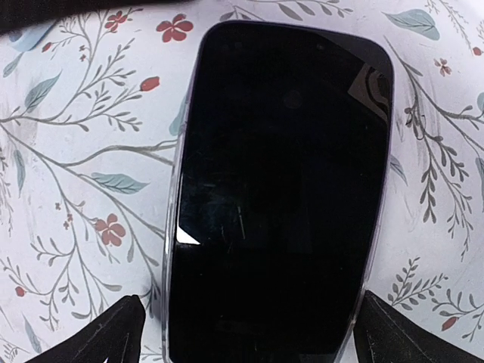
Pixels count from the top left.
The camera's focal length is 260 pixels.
how far do my fingers have to go to hit the phone, each way
Measure in millimetres.
right: 10 mm, then up: 51 mm, then forward: 12 mm
